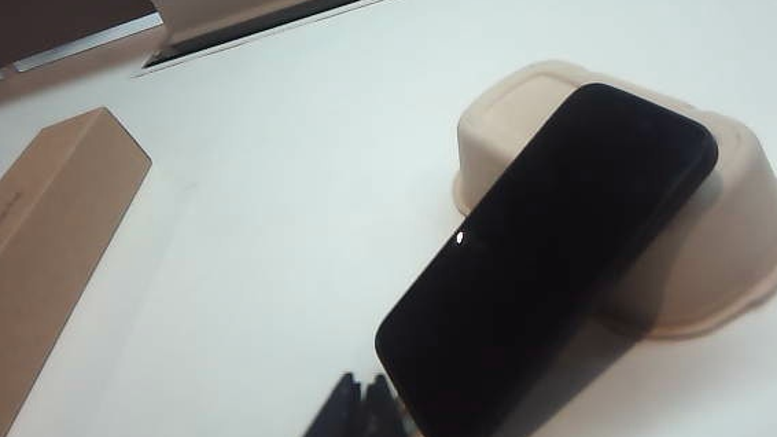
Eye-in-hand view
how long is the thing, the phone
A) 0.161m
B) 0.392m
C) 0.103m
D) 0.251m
A) 0.161m

